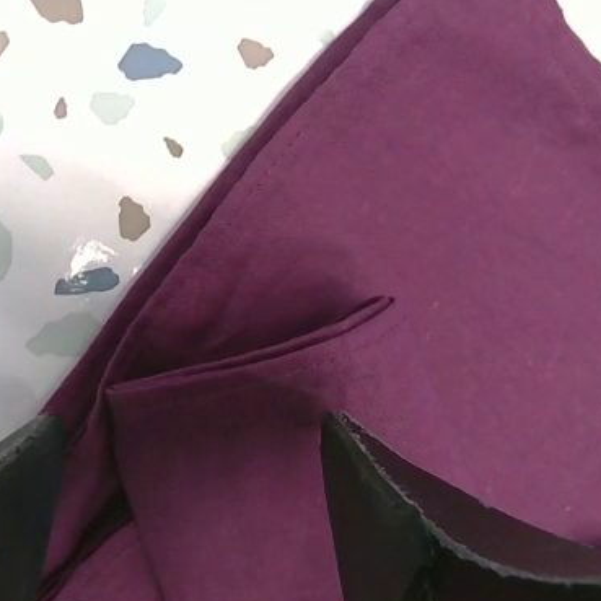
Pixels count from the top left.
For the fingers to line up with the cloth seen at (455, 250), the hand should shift 7.8 cm right.
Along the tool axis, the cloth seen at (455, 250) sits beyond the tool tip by 6.4 cm.
